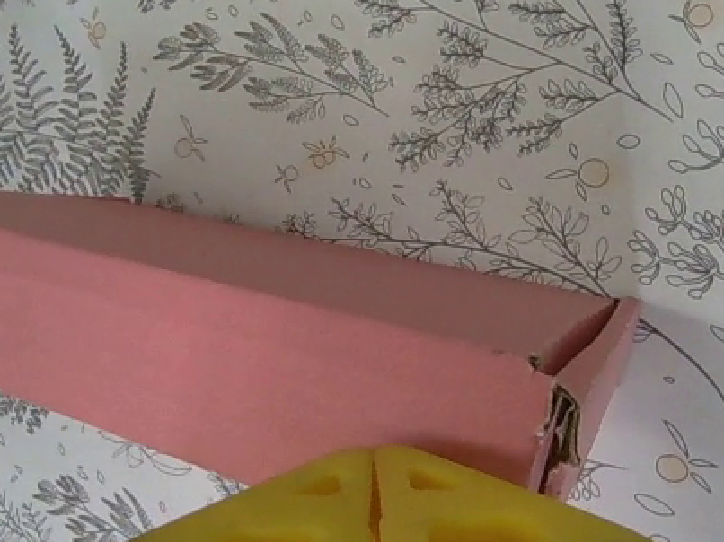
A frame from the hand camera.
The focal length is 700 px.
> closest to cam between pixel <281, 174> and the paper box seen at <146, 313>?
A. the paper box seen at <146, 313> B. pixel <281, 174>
A
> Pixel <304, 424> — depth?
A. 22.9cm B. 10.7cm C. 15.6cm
B
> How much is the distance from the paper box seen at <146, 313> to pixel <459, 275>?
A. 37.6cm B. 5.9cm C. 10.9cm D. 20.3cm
C
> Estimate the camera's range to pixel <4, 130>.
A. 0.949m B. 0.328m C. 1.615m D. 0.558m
B
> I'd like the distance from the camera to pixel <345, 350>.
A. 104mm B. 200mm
A
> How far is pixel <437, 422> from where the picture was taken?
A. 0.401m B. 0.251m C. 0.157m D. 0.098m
D
